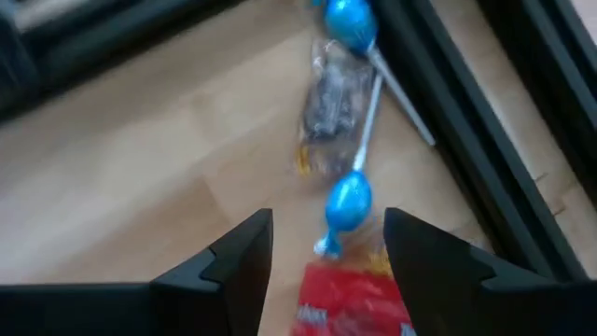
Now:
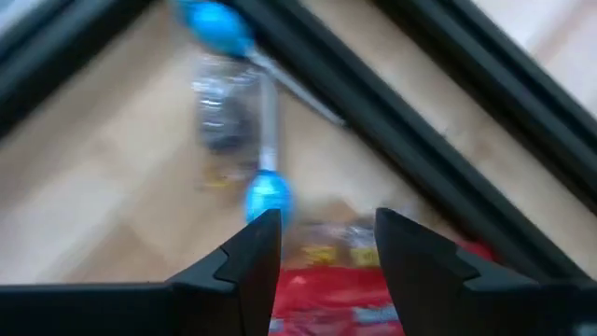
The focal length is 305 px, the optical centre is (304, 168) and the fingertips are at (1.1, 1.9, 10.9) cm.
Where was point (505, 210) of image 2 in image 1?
[570, 267]
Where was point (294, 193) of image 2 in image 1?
[371, 199]
